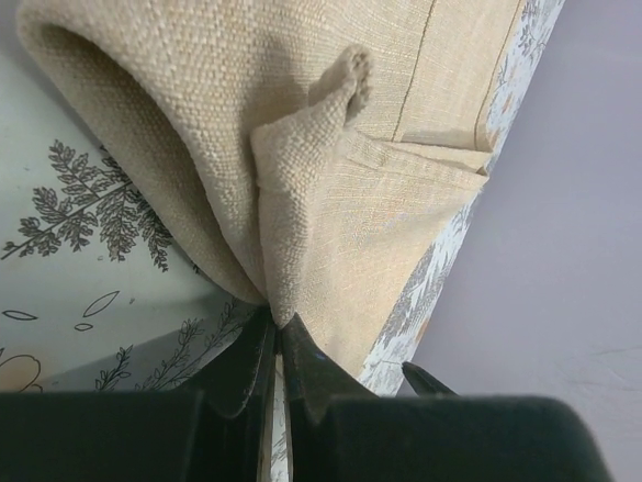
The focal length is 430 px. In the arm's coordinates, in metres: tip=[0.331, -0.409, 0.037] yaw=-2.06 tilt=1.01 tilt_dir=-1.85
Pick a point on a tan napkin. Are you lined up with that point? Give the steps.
Tan napkin: pixel (258, 118)
Spot straight below the gripper: (250, 305)
Gap right in the image ≈ -0.011 m
Gap up in the image ≈ 0.074 m
Image right, in the arm's axes = (cos(yaw), sin(yaw)) = (cos(-2.06), sin(-2.06)) = (-0.470, -0.883)
Image up, in the arm's axes = (-sin(yaw), cos(yaw)) = (0.883, -0.470)
Move = gap right · image right + gap up · image up = -0.011 · (-0.470, -0.883) + 0.074 · (0.883, -0.470) = (0.071, -0.025) m
Target = tip + move = (0.331, -0.409) + (0.071, -0.025) = (0.402, -0.434) m
Length of the move = √(0.071² + (-0.025)²) = 0.075 m
Lined up (within 0.02 m)? 0.075 ≥ 0.02, so no
